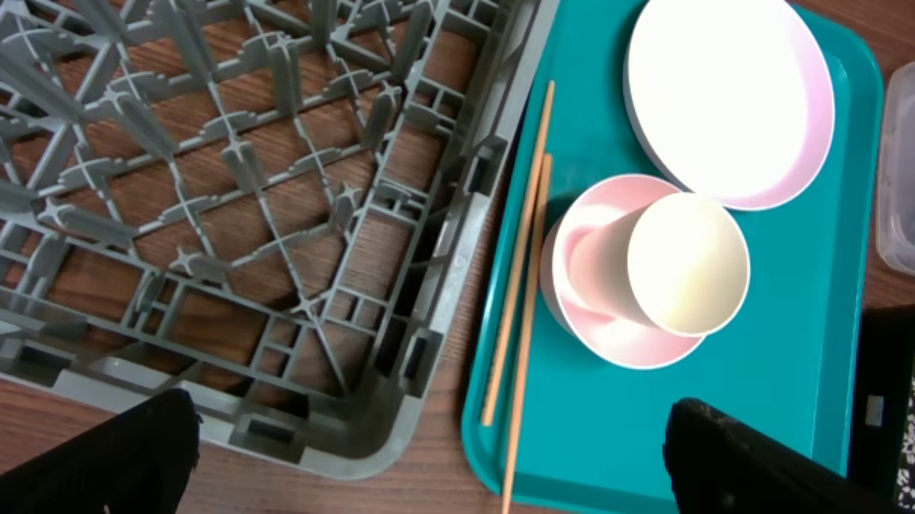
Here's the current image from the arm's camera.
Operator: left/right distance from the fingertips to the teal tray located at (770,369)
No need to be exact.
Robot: 26 centimetres right
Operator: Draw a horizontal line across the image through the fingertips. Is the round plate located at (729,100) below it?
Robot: No
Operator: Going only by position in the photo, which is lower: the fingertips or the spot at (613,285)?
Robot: The fingertips
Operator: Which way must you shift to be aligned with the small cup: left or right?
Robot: Right
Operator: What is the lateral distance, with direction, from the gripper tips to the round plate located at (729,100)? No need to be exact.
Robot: 23 centimetres right
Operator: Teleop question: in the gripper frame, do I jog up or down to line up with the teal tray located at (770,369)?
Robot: Down
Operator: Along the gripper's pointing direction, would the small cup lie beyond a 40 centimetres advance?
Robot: No
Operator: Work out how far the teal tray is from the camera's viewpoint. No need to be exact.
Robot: 37 centimetres
